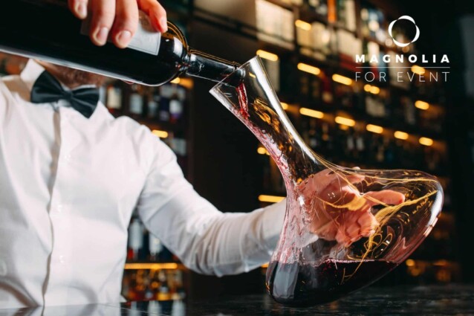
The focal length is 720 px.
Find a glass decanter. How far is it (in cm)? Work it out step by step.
Pixel: (330, 204)
Endpoints: (228, 76), (384, 273)
Size in pixels = √((384 − 228)² + (273 − 76)²) = 251 px
Actual size ≈ 26.4 cm
Depth = focal length × actual size ÷ size in pixels = 720 × 26.4 ÷ 251 = 75.7 cm
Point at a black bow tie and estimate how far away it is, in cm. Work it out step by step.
Pixel: (58, 93)
Endpoints: (33, 85), (96, 104)
Size in pixels = √((96 − 33)² + (104 − 85)²) = 66 px
Actual size ≈ 11.8 cm
Depth = focal length × actual size ÷ size in pixels = 720 × 11.8 ÷ 66 = 128.7 cm
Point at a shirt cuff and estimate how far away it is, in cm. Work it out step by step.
Pixel: (273, 224)
Endpoints: (268, 250), (278, 202)
Size in pixels = √((278 − 268)² + (250 − 202)²) = 49 px
Actual size ≈ 7.0 cm
Depth = focal length × actual size ÷ size in pixels = 720 × 7.0 ÷ 49 = 102.9 cm
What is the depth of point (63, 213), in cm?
117.3
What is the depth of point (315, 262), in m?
0.736
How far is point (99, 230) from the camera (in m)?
1.218
